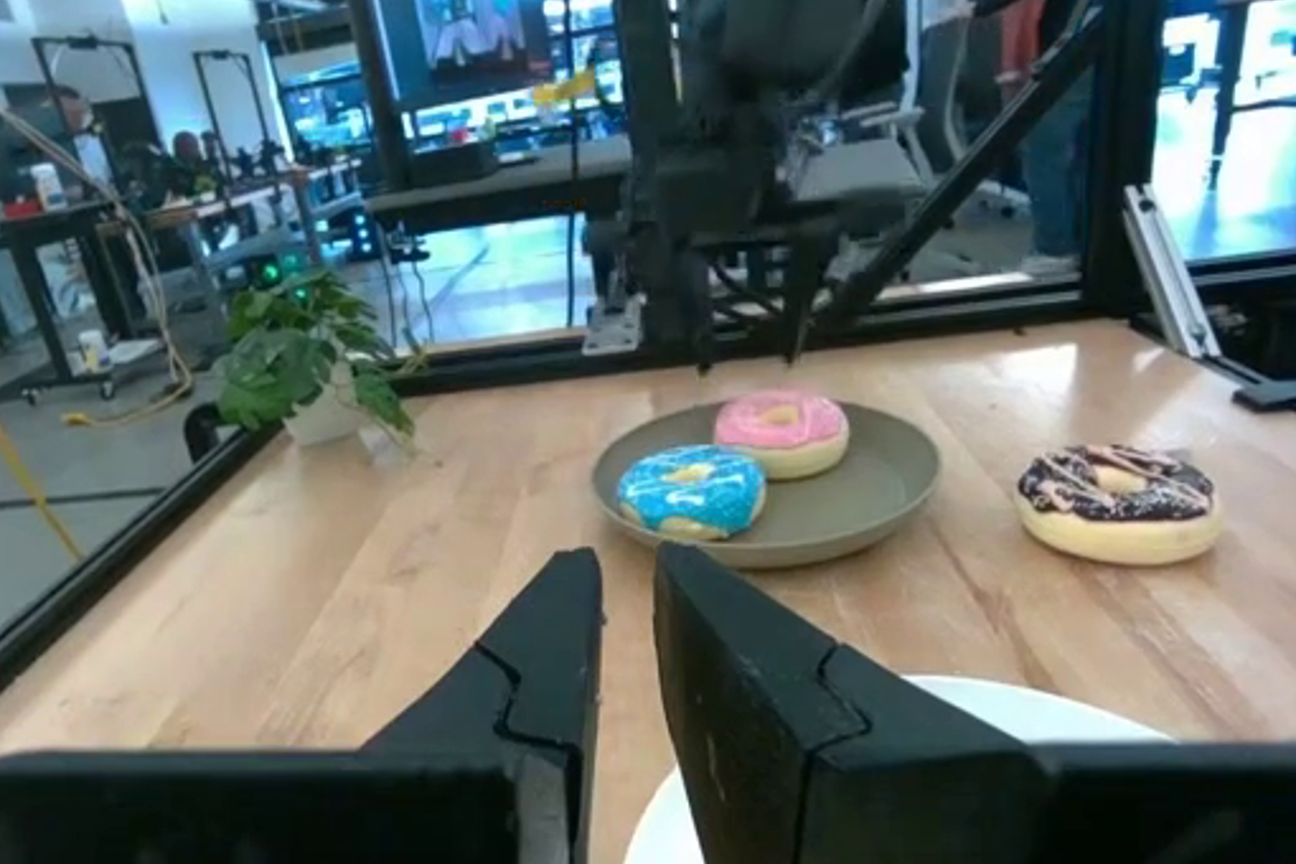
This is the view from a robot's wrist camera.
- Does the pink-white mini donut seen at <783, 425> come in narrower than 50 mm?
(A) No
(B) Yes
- A
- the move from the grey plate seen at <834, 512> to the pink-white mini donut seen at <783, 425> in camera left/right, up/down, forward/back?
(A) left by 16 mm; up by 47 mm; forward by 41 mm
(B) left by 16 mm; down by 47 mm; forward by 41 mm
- A
